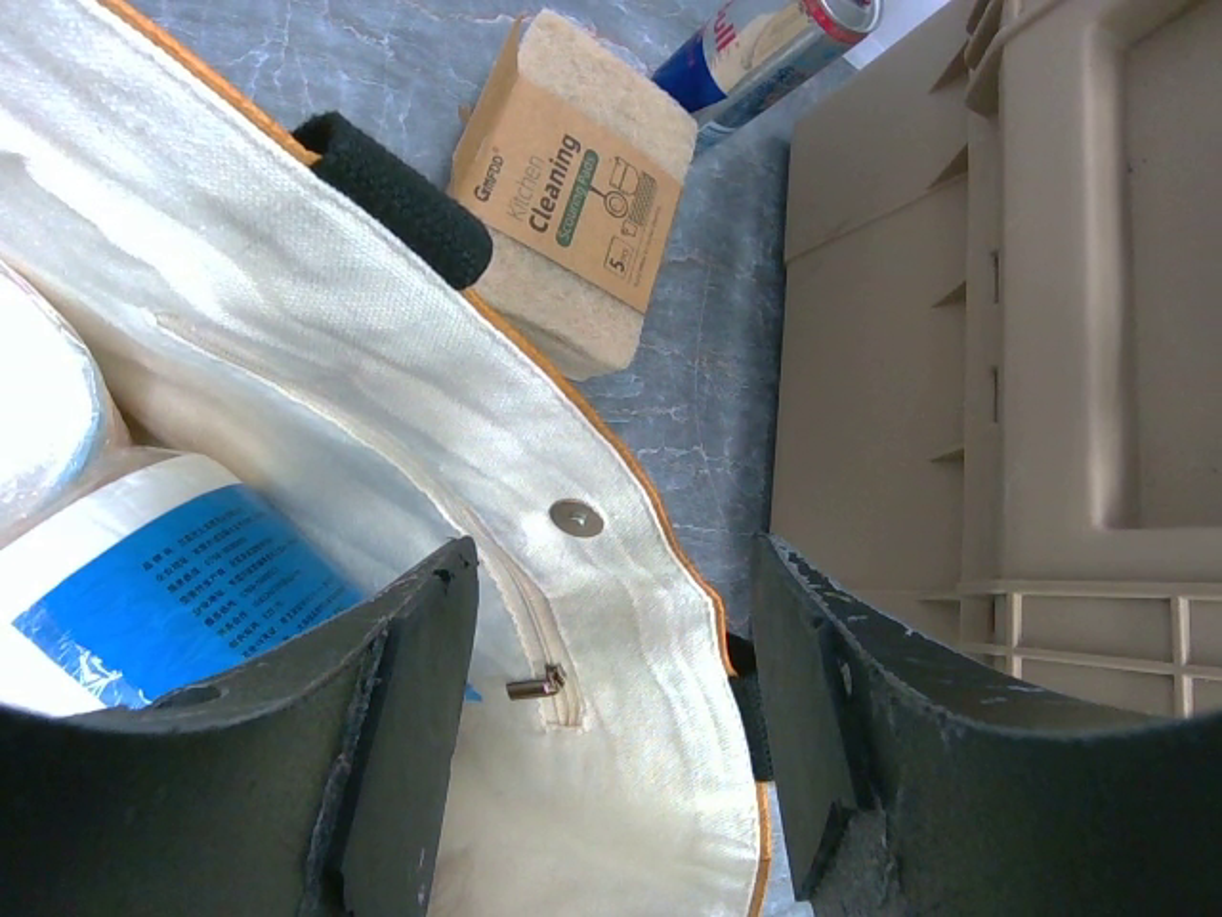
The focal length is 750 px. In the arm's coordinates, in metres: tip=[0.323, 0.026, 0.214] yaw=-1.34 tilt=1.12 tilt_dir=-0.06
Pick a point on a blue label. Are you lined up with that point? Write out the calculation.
Blue label: pixel (218, 581)
Going straight down, the gripper lands at: (368, 578)
Error right in the image ≈ -0.064 m
Error up in the image ≈ -0.003 m
Image right, in the arm's axes = (cos(yaw), sin(yaw)) = (cos(-1.34), sin(-1.34)) = (0.229, -0.973)
Image up, in the arm's axes = (-sin(yaw), cos(yaw)) = (0.973, 0.229)
Move = error right × image right + error up × image up = -0.064 × (0.229, -0.973) + (-0.003) × (0.973, 0.229) = (-0.018, 0.062) m
New position = tip + move = (0.323, 0.026) + (-0.018, 0.062) = (0.305, 0.088) m
Length of the move = √((-0.018)² + 0.062²) = 0.065 m
Lined up (within 0.02 m)? 0.065 ≥ 0.02, so no
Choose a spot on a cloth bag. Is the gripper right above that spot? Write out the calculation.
Cloth bag: pixel (264, 329)
Going straight down, the gripper lands at: (368, 578)
Error right in the image ≈ -0.064 m
Error up in the image ≈ 0.044 m
Image right, in the arm's axes = (cos(yaw), sin(yaw)) = (cos(-1.34), sin(-1.34)) = (0.229, -0.973)
Image up, in the arm's axes = (-sin(yaw), cos(yaw)) = (0.973, 0.229)
Move = error right × image right + error up × image up = -0.064 × (0.229, -0.973) + 0.044 × (0.973, 0.229) = (0.028, 0.072) m
New position = tip + move = (0.323, 0.026) + (0.028, 0.072) = (0.351, 0.098) m
Length of the move = √(0.028² + 0.072²) = 0.077 m
Lined up (within 0.02 m)? 0.077 ≥ 0.02, so no
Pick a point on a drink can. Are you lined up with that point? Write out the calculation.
Drink can: pixel (757, 48)
Going straight down, the gripper lands at: (368, 578)
Error right in the image ≈ 0.145 m
Error up in the image ≈ 0.251 m
Image right, in the arm's axes = (cos(yaw), sin(yaw)) = (cos(-1.34), sin(-1.34)) = (0.229, -0.973)
Image up, in the arm's axes = (-sin(yaw), cos(yaw)) = (0.973, 0.229)
Move = error right × image right + error up × image up = 0.145 × (0.229, -0.973) + 0.251 × (0.973, 0.229) = (0.277, -0.084) m
New position = tip + move = (0.323, 0.026) + (0.277, -0.084) = (0.600, -0.058) m
Length of the move = √(0.277² + (-0.084)²) = 0.289 m
Lined up (within 0.02 m)? 0.289 ≥ 0.02, so no
